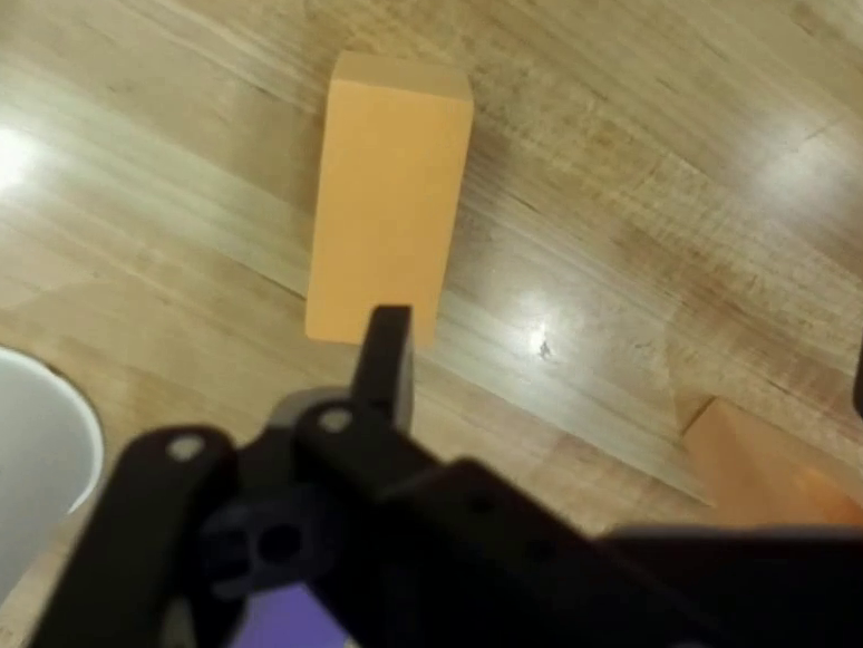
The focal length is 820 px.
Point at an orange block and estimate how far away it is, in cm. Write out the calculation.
Pixel: (390, 203)
Opposite edges: (317, 193), (455, 216)
Apparent span = √((455 − 317)² + (216 − 193)²) = 140 px
Actual span ≈ 3.6 cm
Depth = focal length × actual span / apparent span = 820 × 3.6 / 140 = 21.1 cm
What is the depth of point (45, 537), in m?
0.257
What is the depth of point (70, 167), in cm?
23.8
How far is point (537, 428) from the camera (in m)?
0.299
